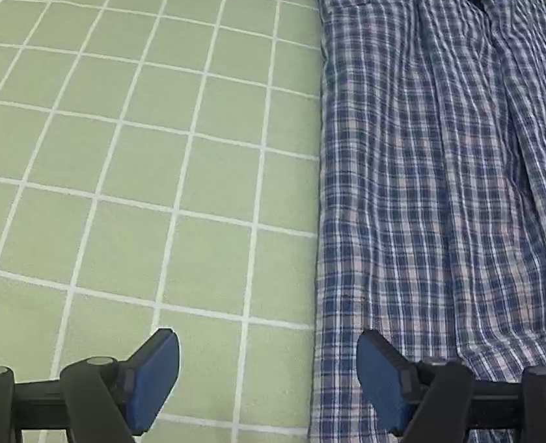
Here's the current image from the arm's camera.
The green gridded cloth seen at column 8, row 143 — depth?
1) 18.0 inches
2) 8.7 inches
2
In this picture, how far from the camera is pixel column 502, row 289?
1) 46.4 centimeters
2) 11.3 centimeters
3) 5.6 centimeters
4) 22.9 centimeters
4
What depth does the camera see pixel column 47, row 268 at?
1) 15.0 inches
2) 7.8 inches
2
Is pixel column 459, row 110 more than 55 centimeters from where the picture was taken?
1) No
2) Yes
1
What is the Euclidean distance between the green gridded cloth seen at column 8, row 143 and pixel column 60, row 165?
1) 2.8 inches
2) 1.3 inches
2
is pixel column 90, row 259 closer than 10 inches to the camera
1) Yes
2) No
1
